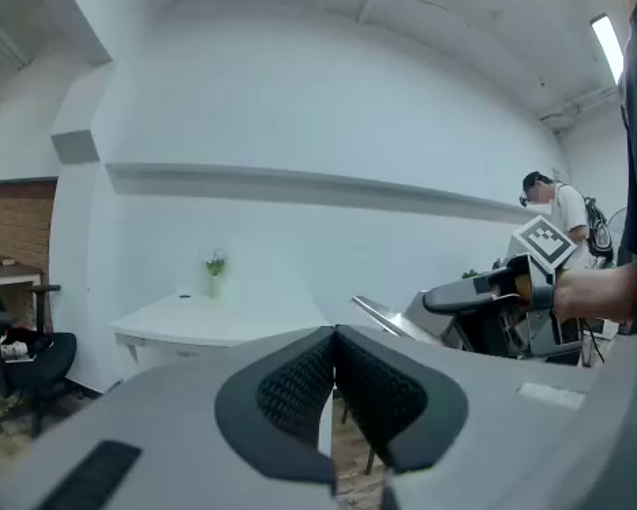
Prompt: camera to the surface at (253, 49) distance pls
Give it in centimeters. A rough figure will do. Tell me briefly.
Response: It's about 104 centimetres away.

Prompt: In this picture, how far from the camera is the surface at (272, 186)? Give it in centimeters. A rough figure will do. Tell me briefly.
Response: 127 centimetres.

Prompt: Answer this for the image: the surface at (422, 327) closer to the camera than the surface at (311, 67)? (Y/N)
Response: Y

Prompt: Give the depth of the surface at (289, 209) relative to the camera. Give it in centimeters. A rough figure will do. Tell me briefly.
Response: Around 129 centimetres.

